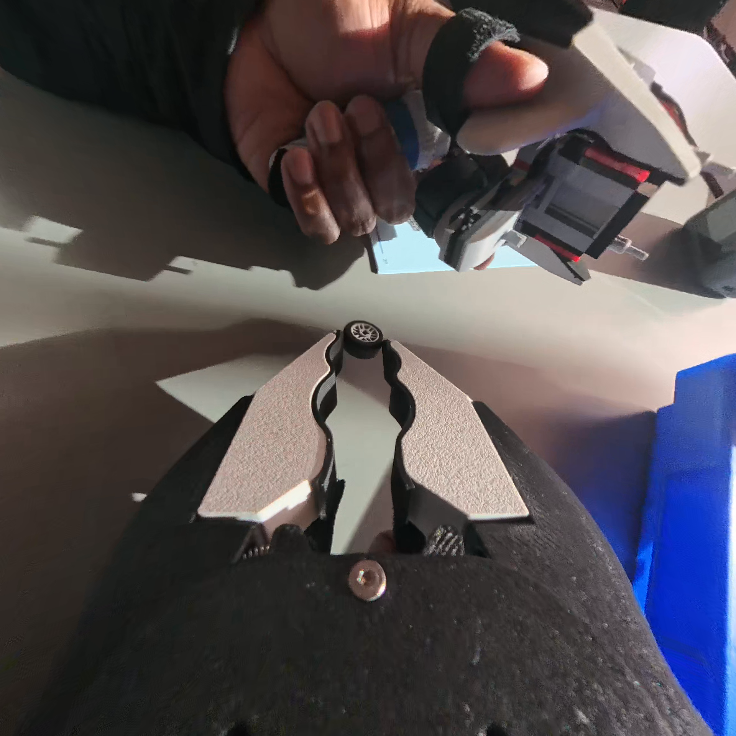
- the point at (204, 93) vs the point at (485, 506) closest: the point at (485, 506)
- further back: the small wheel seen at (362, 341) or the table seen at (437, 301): the table
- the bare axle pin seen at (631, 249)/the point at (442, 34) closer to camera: the point at (442, 34)
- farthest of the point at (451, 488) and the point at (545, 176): the point at (545, 176)
